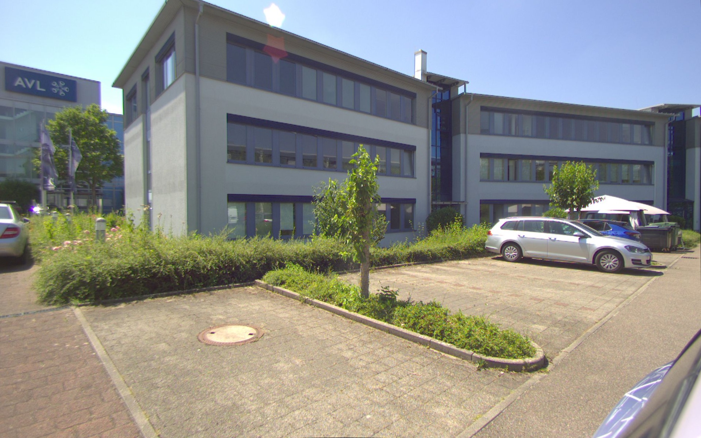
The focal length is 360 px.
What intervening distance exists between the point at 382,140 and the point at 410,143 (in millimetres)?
2471

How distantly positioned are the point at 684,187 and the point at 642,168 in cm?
606

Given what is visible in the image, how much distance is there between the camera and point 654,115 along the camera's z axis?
30027mm

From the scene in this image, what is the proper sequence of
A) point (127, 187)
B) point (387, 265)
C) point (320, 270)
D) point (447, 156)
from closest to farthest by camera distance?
point (320, 270) < point (387, 265) < point (127, 187) < point (447, 156)

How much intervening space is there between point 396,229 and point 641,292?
14879 mm

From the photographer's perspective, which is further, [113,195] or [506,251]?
[113,195]

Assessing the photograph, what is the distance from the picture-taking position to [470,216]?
25314 mm

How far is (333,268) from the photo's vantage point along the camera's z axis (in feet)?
29.6

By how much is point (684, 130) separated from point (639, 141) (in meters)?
6.16

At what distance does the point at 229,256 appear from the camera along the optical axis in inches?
275

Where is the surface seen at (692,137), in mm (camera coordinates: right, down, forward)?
(30393, -6541, 31749)

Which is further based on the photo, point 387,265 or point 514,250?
point 514,250

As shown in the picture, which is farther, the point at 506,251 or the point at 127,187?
the point at 127,187

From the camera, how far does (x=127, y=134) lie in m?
22.7

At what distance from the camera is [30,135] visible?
3696 cm

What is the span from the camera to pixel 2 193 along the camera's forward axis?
3251 cm

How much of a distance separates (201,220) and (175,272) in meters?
8.45

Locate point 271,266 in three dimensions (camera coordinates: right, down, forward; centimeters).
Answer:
(-153, 103, 747)

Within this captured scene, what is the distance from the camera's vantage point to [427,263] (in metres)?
10.7

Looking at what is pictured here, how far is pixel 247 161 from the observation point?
1560cm

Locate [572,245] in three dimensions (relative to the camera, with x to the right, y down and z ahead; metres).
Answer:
(6.68, 0.86, 10.68)

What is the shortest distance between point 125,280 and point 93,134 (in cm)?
3464

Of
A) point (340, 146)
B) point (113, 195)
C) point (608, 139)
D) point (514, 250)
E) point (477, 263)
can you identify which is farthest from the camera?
point (113, 195)
